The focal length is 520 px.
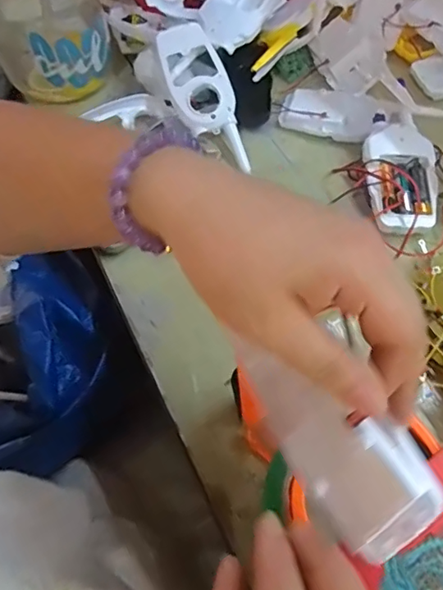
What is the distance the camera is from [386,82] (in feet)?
1.611

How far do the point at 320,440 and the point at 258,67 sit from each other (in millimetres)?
399

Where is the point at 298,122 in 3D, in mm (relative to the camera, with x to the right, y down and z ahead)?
(78, -174, 501)

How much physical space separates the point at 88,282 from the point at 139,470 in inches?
6.91

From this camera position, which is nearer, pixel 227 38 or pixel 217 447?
pixel 217 447

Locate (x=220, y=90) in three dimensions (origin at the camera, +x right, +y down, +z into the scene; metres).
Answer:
(0.000, -0.195, 0.478)

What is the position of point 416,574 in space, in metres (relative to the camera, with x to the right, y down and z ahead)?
(0.092, 0.129, 0.250)

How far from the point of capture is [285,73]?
0.543m

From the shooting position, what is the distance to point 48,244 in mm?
322

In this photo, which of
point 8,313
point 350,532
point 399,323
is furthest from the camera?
point 8,313

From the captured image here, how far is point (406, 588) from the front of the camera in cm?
24.8

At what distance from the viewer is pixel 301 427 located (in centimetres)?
25.3

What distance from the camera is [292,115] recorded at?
50.1cm

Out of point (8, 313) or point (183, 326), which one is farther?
point (8, 313)

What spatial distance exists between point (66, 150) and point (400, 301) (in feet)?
0.680

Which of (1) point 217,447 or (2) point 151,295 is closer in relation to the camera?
(1) point 217,447

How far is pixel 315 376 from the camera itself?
7.77 inches

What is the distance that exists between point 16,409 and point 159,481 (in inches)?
5.32

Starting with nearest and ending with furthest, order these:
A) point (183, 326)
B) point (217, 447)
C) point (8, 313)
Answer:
point (217, 447) → point (183, 326) → point (8, 313)

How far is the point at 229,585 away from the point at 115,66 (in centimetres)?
51.1

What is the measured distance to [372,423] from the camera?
0.224m

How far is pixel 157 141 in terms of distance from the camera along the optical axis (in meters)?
0.213

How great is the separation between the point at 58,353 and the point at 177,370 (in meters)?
0.127
